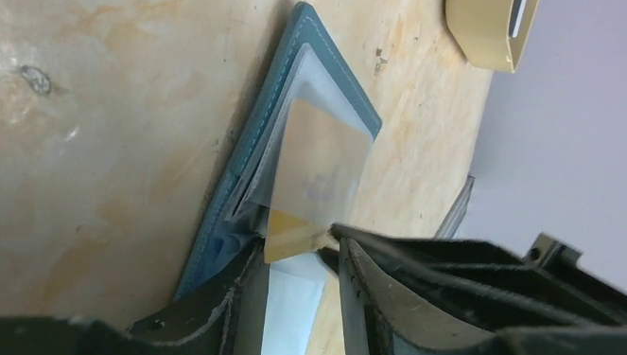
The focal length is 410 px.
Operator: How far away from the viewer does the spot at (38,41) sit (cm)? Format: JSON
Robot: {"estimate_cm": 7.2}
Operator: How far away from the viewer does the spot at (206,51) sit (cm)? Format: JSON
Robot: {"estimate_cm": 10.8}
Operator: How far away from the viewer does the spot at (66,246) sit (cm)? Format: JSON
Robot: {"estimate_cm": 8.6}
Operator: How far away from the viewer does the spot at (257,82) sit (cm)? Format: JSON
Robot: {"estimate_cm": 13.0}
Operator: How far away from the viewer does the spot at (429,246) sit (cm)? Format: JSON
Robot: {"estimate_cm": 17.3}
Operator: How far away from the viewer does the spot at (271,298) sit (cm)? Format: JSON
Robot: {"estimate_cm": 16.8}
